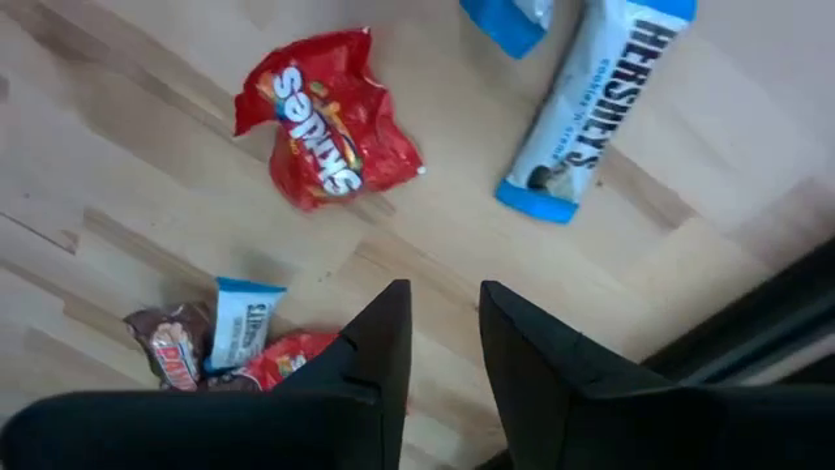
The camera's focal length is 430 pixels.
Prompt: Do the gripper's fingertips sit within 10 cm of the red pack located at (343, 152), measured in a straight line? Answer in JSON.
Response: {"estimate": true}

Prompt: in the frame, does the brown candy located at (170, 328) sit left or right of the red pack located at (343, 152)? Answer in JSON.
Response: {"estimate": "left"}

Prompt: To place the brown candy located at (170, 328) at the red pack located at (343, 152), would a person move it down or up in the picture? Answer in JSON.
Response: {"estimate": "up"}

